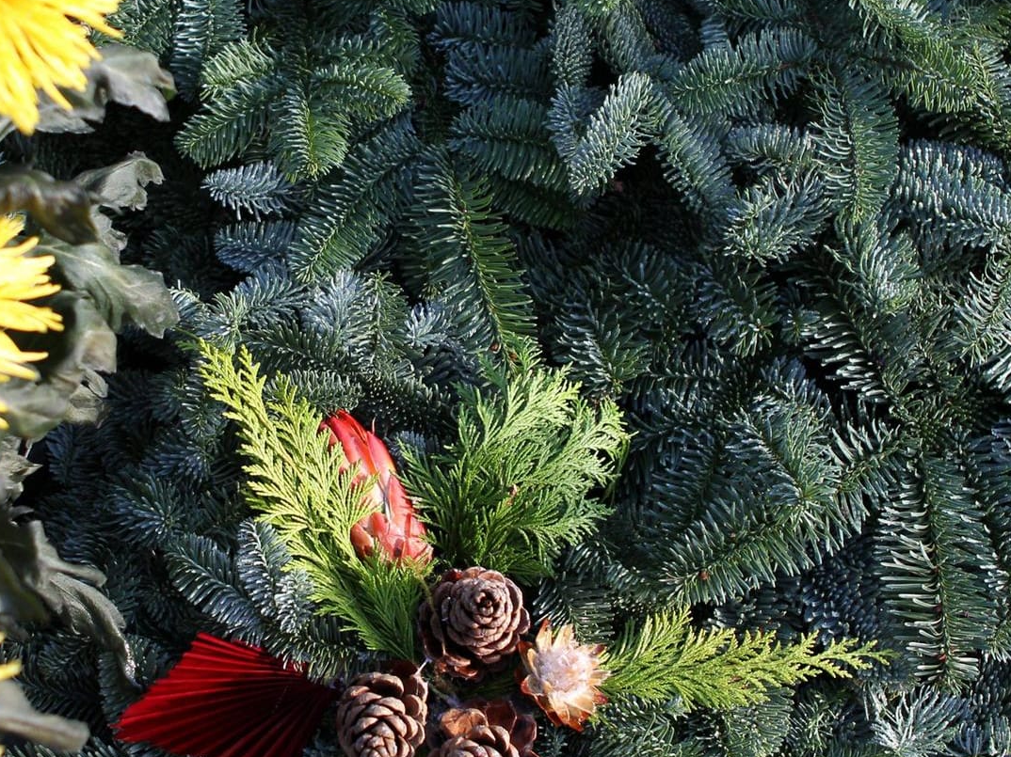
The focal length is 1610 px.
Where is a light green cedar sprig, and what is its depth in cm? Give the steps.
Position in the image: (313, 502)
Edge pixels: (205, 343), (411, 657)
Apparent size = √((411 − 205)² + (657 − 343)²) = 376 px
Actual size ≈ 17.2 cm
Distance from the camera = focal length × actual size ÷ apparent size = 1610 × 17.2 ÷ 376 = 73.6 cm
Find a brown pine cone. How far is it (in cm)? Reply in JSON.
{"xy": [382, 719], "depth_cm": 70.9}
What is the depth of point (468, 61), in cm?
89.8
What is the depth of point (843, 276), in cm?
85.9
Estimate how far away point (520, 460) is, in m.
0.758
